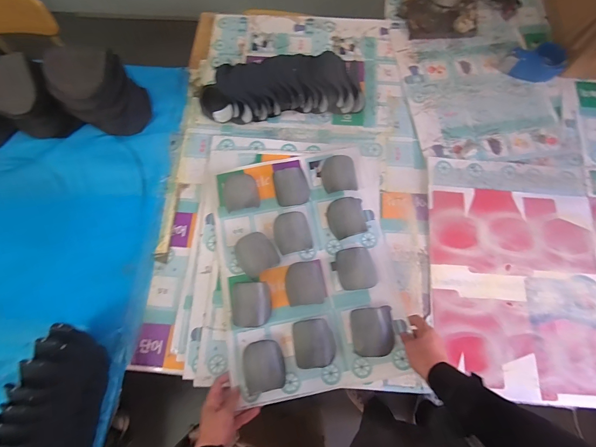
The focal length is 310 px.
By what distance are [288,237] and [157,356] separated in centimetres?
38.7

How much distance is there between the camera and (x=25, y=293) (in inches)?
29.61

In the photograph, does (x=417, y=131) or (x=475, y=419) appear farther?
(x=417, y=131)

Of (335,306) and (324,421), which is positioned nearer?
(335,306)

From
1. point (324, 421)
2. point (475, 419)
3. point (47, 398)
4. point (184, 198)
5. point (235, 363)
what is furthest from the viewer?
point (324, 421)

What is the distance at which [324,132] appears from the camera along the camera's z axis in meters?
0.84

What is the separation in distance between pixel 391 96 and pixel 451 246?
442 mm

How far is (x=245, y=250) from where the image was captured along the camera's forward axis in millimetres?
730

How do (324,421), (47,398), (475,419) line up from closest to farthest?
1. (475,419)
2. (47,398)
3. (324,421)

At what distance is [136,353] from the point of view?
2.376 ft

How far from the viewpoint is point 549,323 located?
69.2 cm

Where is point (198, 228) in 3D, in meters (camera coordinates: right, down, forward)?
(-0.243, 0.009, 0.785)

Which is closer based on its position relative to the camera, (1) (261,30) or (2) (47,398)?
(2) (47,398)

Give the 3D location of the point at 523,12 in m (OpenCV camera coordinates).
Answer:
(0.743, -0.698, 0.966)

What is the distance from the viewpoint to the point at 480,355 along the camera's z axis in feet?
2.21

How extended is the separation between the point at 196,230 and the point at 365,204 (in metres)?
0.42

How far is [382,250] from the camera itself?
74.3cm

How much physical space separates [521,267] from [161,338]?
84.1 centimetres

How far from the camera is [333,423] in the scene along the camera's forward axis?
136.2 cm

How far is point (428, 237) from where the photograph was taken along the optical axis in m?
0.75

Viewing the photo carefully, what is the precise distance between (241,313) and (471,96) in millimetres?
858

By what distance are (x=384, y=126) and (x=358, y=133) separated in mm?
75

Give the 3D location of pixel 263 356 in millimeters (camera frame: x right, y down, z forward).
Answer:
(-69, 268, 660)
